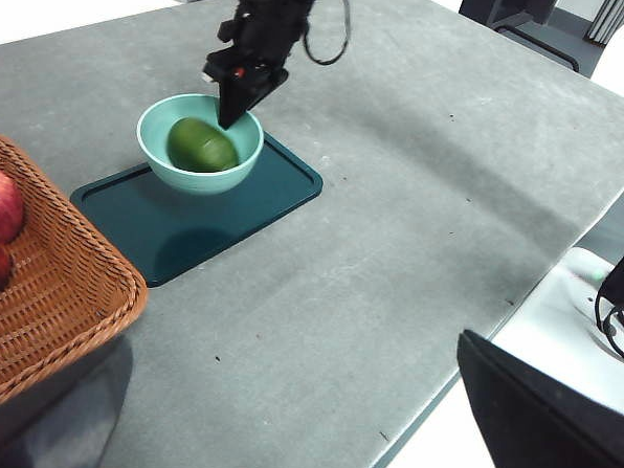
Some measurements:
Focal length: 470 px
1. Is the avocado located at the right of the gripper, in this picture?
no
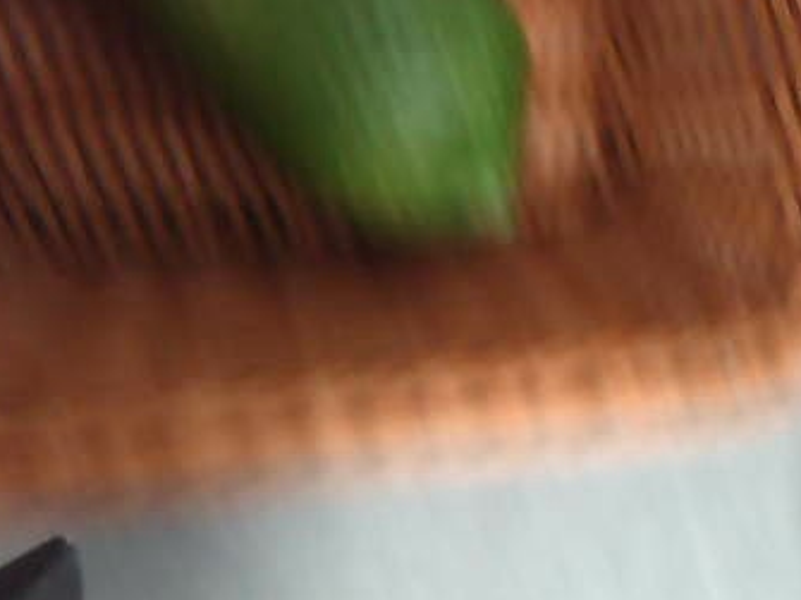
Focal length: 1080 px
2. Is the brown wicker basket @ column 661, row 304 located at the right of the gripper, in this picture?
yes
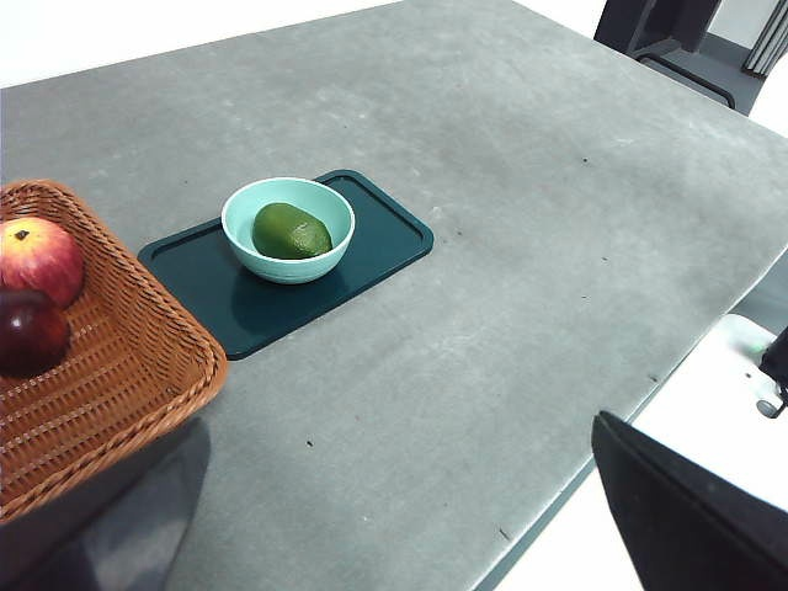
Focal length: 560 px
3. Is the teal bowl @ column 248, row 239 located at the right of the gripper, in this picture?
no
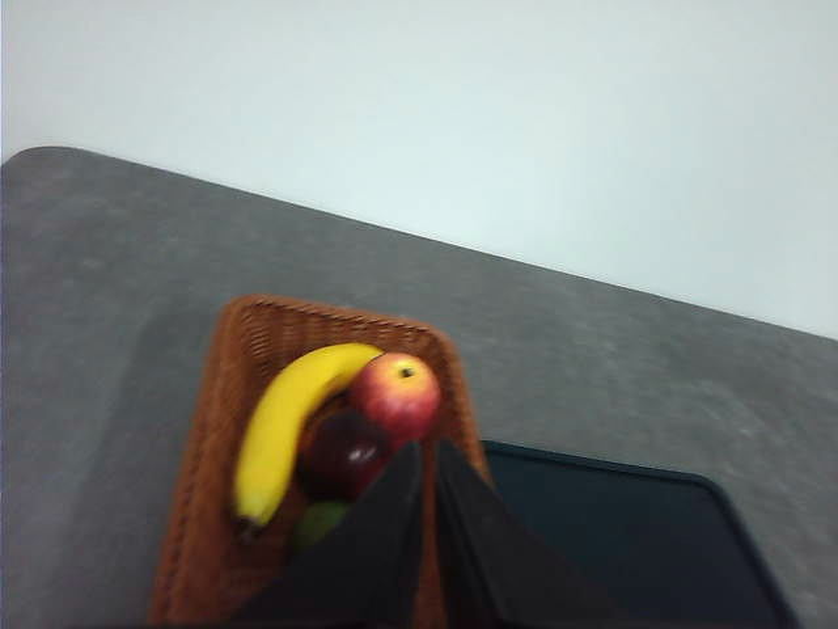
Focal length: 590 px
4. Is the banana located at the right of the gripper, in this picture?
no
